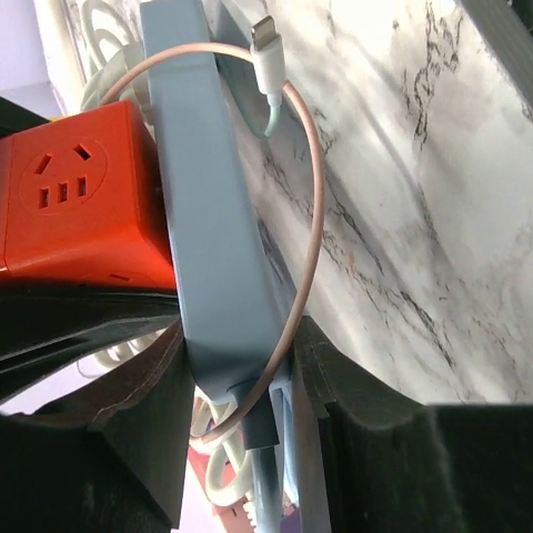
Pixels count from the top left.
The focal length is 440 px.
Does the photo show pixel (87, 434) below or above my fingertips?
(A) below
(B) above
A
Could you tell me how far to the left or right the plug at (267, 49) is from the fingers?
Right: 6 mm.
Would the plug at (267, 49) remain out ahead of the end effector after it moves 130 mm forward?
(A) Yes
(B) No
B
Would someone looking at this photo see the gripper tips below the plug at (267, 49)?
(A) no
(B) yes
B
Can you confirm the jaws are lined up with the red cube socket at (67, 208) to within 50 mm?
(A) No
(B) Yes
A
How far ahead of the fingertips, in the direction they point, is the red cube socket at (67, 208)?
19 mm.
